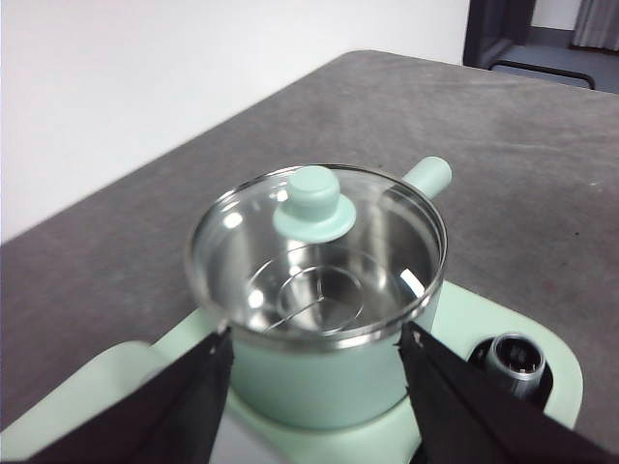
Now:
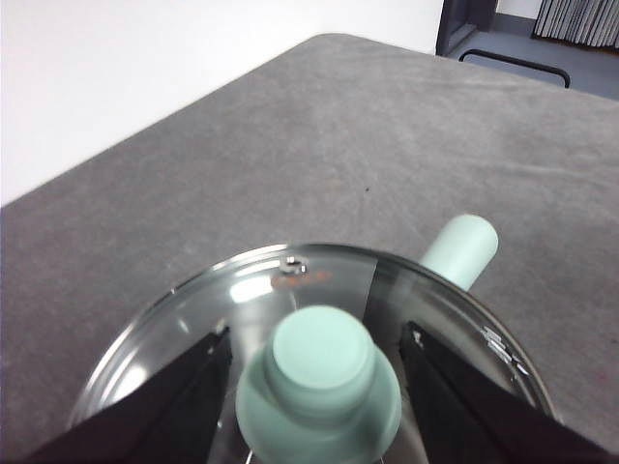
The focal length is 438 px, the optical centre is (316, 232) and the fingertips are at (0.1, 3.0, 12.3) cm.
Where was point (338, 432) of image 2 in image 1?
[322, 222]
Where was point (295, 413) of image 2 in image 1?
[300, 206]
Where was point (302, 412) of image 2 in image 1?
[303, 204]
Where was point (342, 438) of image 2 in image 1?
[324, 224]
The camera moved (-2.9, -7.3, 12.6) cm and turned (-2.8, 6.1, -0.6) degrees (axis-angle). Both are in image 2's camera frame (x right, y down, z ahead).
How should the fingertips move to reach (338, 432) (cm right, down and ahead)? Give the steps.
Match in image 1: (322, 222)
Lens distortion: small
With the camera's turn undone = (322, 222) rotated by (2.8, -6.1, 0.6) degrees = (275, 200)
Parallax in y = 200 - 432 = -232 px
Pixels from centre = 200 - 232 = -32 px
Depth = (focal length * move down - pixels from centre * move ahead) / parallax = (438 * (-7.3) - (-32) * 12.6) / (-232) = (-3197.4 - (-403.2)) / (-232) = -2794.2 / (-232) = 12.0 cm
Right of the camera = (x - centre x) * depth / focal length = (338 - 316) * 12.0 / 438 = 0.6 cm
Down from the camera = (y - centre y) * depth / focal length = (432 - 232) * 12.0 / 438 = 5.5 cm
From the fingertips = (right, down, depth) - fingertips = (0.6, 5.5, 12.0) - (0.1, 3.0, 12.3) = (0.5, 2.5, -0.3) cm
Between the fingers? no
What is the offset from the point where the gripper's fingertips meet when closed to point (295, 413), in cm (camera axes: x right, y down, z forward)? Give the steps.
Match in image 1: (300, 206)
Lens distortion: small
With the camera's turn undone = (300, 206) rotated by (2.8, -6.1, 0.6) degrees = (253, 184)
Parallax in y = 184 - 413 = -229 px
Pixels from centre = 184 - 232 = -48 px
Depth = (focal length * move down - pixels from centre * move ahead) / parallax = (438 * (-7.3) - (-48) * 12.6) / (-229) = (-3197.4 - (-604.8)) / (-229) = -2592.6 / (-229) = 11.3 cm
Right of the camera = (x - centre x) * depth / focal length = (295 - 316) * 11.3 / 438 = -0.5 cm
Down from the camera = (y - centre y) * depth / focal length = (413 - 232) * 11.3 / 438 = 4.7 cm
From the fingertips = (right, down, depth) - fingertips = (-0.5, 4.7, 11.3) - (0.1, 3.0, 12.3) = (-0.6, 1.7, -1.0) cm
Between the fingers? maybe
